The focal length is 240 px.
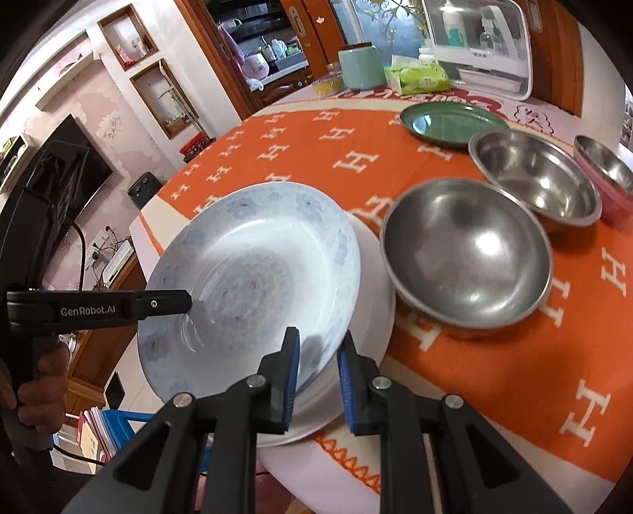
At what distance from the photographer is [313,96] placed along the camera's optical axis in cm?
55.5

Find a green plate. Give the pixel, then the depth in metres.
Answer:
[451, 123], 0.279 metres

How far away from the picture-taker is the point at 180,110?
48.70 inches

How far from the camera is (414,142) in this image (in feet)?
0.912

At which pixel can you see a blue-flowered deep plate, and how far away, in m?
(253,253), 0.183 m

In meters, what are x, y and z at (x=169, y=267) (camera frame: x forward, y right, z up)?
(0.186, -0.131, 0.004)

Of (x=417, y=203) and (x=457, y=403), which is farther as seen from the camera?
(x=417, y=203)

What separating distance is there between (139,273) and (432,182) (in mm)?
1643

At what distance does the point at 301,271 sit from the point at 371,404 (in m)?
0.105

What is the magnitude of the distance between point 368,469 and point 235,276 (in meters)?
0.166

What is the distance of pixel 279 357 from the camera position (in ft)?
0.305

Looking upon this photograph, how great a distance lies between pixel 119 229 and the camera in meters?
1.314

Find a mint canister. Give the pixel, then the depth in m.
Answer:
(360, 67), 0.426 m

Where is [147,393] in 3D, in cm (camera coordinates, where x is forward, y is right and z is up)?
(103.8, -100.8, -71.8)

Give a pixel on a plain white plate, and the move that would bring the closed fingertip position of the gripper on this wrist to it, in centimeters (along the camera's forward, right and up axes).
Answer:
[376, 273], offset (3.1, 3.9, 3.6)

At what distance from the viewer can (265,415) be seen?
6.5 cm

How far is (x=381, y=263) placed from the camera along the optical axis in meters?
0.163

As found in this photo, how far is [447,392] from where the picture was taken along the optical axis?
0.123 m

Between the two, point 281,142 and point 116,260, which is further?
point 116,260

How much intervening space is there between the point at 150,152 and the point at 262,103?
2.837 ft

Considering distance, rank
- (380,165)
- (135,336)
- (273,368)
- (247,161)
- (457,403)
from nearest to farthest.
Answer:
1. (457,403)
2. (273,368)
3. (380,165)
4. (247,161)
5. (135,336)
